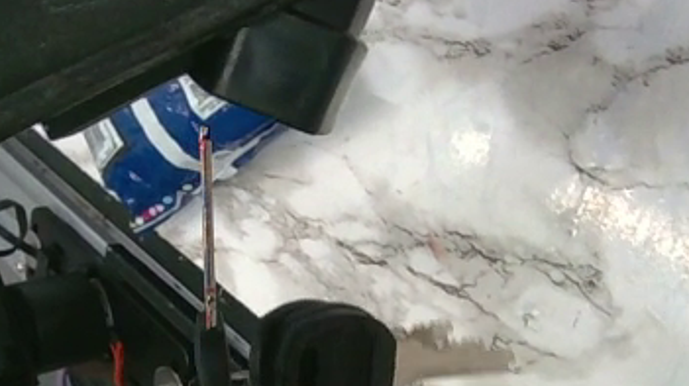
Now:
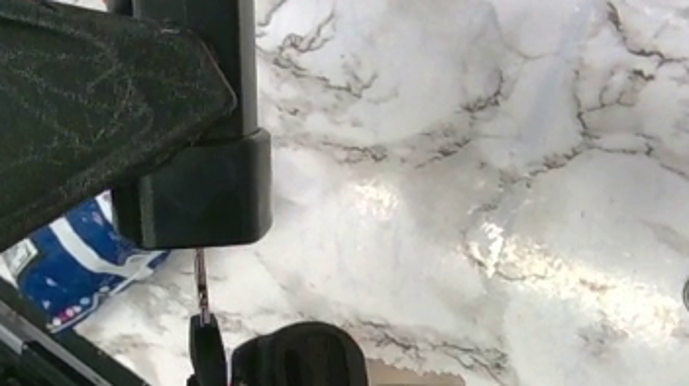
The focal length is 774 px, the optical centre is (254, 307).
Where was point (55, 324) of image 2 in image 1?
[138, 223]
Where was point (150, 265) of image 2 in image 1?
[234, 164]
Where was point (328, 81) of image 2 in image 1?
out of view
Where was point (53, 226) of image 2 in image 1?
[140, 117]
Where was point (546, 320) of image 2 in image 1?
[650, 235]
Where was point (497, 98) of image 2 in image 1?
out of view
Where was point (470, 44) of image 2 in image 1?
out of view
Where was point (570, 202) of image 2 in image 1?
out of view
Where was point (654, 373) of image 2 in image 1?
out of view
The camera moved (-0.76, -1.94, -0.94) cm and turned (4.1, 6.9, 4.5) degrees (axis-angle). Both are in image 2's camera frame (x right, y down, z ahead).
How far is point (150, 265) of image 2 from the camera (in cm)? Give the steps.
Match in image 1: (234, 164)
Lens distortion: small
With the camera's turn undone = (234, 164) rotated by (-4.1, -6.9, -4.5) degrees = (132, 225)
Shift in y = 225 - 265 = -40 px
Pixels from centre = 225 - 307 = -82 px
Depth = (focal length * move down - pixels from centre * move ahead) / shift = (774 * (-1.94) - (-82) * (-0.94)) / (-40) = (-1501.56 - 77.08) / (-40) = -1578.64 / (-40) = 39.5 cm
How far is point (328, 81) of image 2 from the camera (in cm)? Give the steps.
Match in image 1: out of view, so can't triangulate
Depth by eye ≈ 32.1 cm
